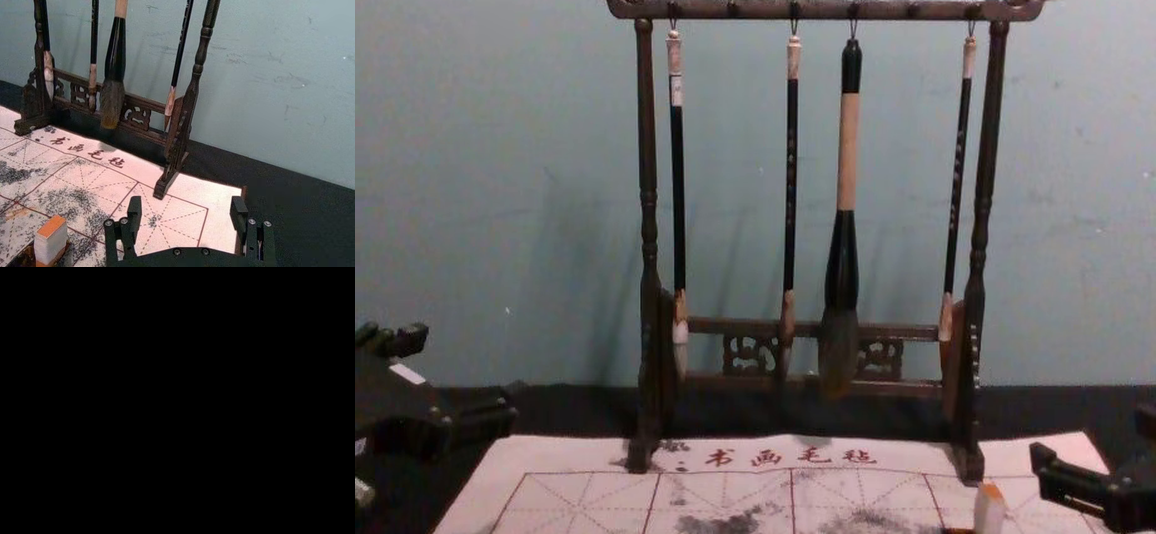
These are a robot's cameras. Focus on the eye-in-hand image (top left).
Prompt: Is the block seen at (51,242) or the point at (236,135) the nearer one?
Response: Going with the block seen at (51,242).

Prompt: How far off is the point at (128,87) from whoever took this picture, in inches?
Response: It's roughly 17.2 inches from the lens.

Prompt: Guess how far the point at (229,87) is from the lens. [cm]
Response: About 38.2 centimetres.

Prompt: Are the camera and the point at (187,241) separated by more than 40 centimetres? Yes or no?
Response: no

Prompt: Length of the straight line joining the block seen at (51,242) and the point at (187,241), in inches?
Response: About 5.3 inches apart.

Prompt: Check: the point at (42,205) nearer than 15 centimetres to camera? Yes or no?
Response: no

